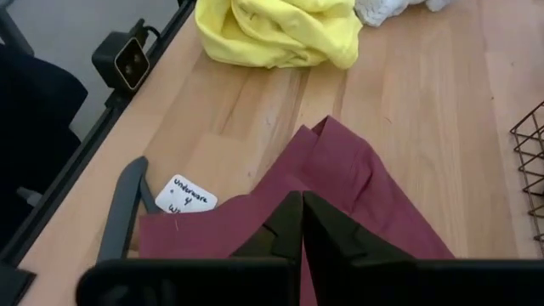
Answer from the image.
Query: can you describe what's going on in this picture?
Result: a dark gripper is reaching over a wooden table with a maroon cloth lying partly folded beneath it. a crumpled yellow cloth and a bit of something white and fabric-like sit at the far side, and there's a small handwritten white tag on the left. part of a dark wire basket shows at the right edge, and a small black device is mounted along the table's left edge.
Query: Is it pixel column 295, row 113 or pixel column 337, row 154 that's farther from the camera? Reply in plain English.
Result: Of pixel column 295, row 113 and pixel column 337, row 154, the more distant from the viewpoint is pixel column 295, row 113.
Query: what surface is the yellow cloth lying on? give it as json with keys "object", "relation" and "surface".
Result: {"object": "yellow cloth", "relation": "on", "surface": "wooden table"}
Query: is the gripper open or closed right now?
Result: it looks closed
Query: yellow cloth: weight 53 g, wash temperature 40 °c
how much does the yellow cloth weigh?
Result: the yellow cloth weighs 53 g.
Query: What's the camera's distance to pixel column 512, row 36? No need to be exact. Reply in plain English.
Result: Relative to the camera, pixel column 512, row 36 sits at a depth of 42 centimetres.
